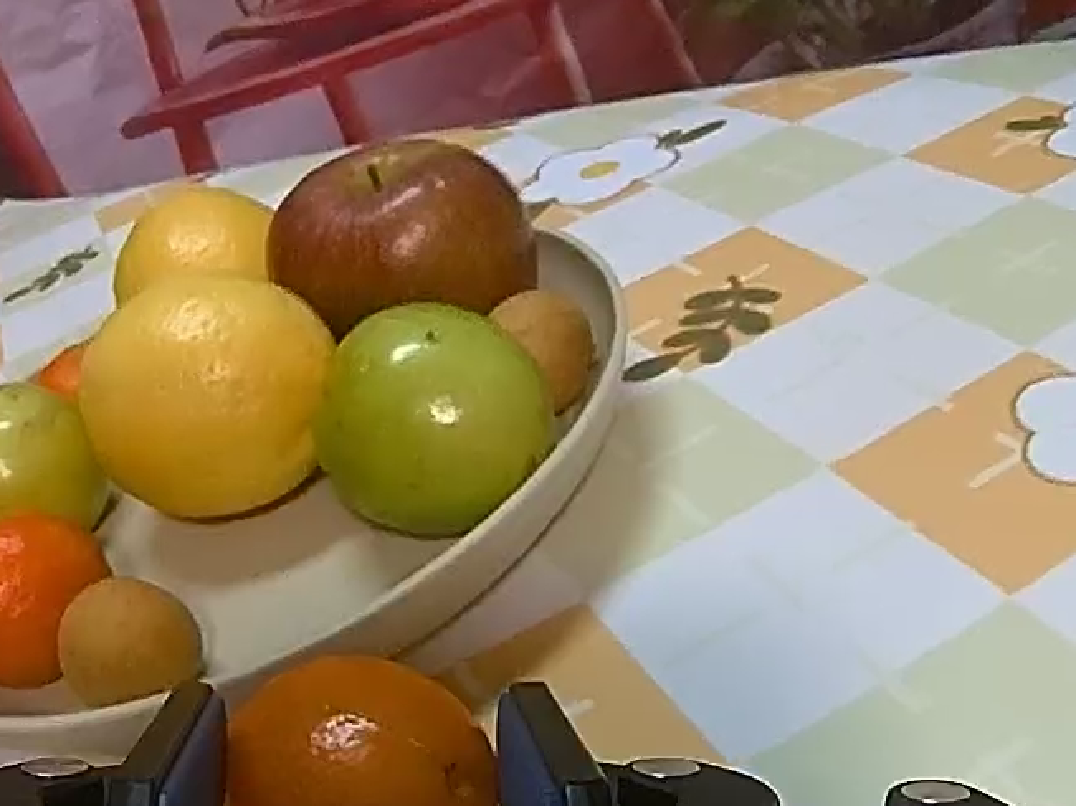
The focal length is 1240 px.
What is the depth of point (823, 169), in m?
0.344
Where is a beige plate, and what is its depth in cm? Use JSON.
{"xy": [285, 585], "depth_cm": 26.0}
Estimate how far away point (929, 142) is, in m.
0.335
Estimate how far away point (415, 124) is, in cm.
98.8
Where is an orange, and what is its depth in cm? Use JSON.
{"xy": [357, 772], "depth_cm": 13.6}
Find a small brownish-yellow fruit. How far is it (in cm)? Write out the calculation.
Location: (129, 638)
Opposite edges: (60, 653), (195, 621)
Span in the image = sqrt((195 - 60)**2 + (653 - 621)**2) = 139 px
Physical span ~ 2.7 cm
Depth = focal length * physical span / span in the image = 1240 * 2.7 / 139 = 24.1 cm
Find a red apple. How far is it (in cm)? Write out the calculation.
Location: (377, 228)
Opposite edges: (268, 254), (524, 214)
Span in the image = sqrt((524 - 268)**2 + (254 - 214)**2) = 259 px
Physical span ~ 6.2 cm
Depth = focal length * physical span / span in the image = 1240 * 6.2 / 259 = 29.7 cm
